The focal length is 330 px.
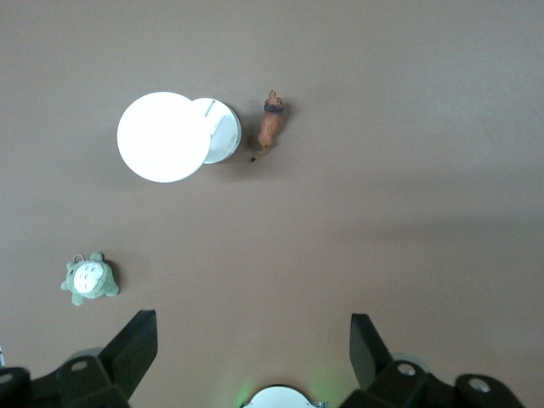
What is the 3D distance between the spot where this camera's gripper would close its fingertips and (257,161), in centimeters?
49.7

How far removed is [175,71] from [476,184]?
23.77 inches

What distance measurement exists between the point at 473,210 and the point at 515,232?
0.304ft

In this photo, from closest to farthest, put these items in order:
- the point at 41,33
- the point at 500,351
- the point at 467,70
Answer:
1. the point at 467,70
2. the point at 41,33
3. the point at 500,351

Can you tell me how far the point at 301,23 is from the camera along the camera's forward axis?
584 mm

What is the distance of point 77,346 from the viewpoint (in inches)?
29.51

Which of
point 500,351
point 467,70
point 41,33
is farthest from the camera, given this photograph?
point 500,351

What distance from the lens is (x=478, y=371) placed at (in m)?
0.690

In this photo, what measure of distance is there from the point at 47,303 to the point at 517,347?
1015mm

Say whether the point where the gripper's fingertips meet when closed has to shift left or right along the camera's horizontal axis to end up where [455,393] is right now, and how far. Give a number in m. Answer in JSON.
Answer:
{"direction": "right", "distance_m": 0.065}

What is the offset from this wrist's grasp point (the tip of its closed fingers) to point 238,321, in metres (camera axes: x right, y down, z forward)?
(-0.068, 0.183, 0.543)

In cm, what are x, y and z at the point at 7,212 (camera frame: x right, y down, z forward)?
(-57.0, 1.1, 69.6)

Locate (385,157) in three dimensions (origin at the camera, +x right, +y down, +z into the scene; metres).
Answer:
(0.208, -0.094, 0.619)

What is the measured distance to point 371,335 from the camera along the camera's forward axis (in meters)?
0.128

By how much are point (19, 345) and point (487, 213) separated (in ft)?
3.465

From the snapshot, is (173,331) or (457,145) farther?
(173,331)

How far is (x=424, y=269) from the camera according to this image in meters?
0.656

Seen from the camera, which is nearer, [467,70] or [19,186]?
[467,70]

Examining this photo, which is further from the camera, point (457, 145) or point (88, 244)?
point (88, 244)

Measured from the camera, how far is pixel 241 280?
0.688 metres

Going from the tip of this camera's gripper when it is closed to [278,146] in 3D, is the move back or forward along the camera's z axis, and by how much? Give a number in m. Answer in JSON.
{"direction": "forward", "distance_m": 0.465}

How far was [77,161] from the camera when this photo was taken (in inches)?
26.13

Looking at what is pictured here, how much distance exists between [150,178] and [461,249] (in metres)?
0.584

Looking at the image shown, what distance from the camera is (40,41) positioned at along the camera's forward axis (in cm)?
62.2

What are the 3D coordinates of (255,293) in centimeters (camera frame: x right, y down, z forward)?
(-4.0, 18.1, 69.1)

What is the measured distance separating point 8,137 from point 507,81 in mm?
960

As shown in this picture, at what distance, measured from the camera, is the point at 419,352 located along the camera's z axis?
691 millimetres
